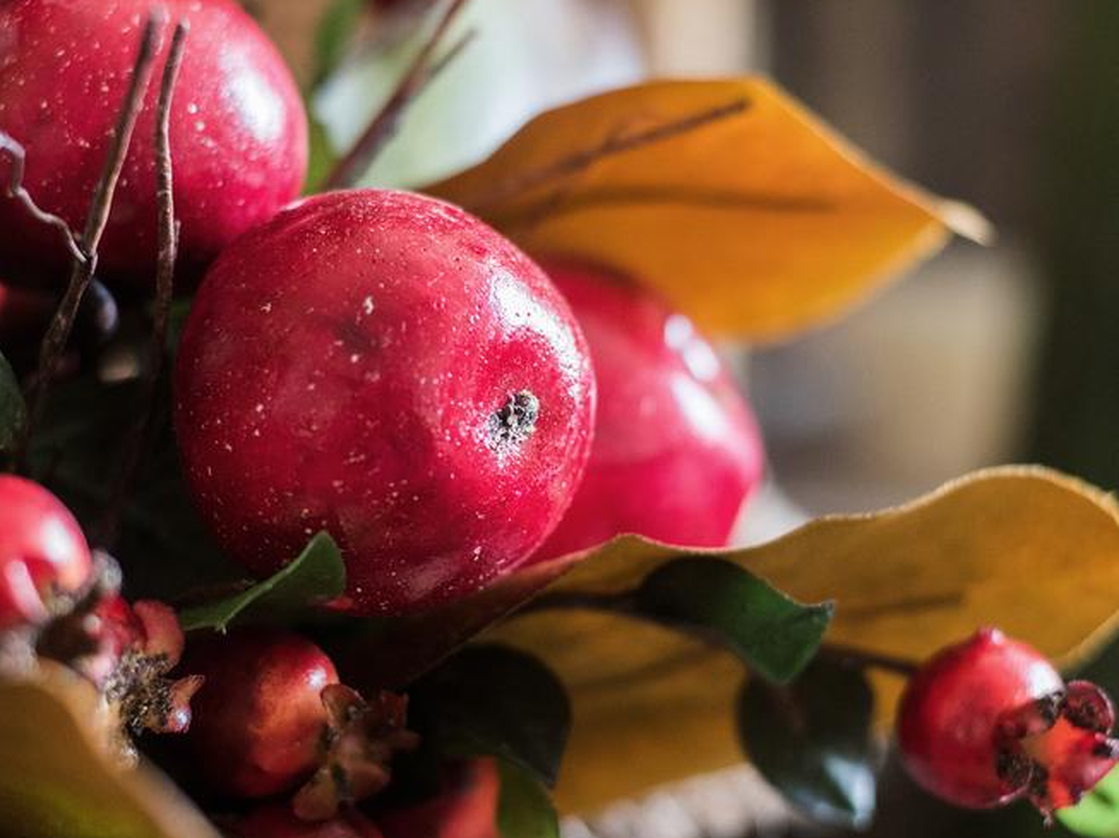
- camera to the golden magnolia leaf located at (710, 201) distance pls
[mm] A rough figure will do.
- 371 mm.
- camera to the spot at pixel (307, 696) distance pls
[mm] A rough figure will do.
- 280 mm.
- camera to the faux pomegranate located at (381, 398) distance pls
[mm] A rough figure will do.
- 265 mm.
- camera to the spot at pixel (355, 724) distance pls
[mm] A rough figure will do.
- 284 mm.
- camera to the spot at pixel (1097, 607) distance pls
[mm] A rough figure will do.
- 323 mm.
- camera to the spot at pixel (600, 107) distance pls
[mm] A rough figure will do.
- 341 mm.
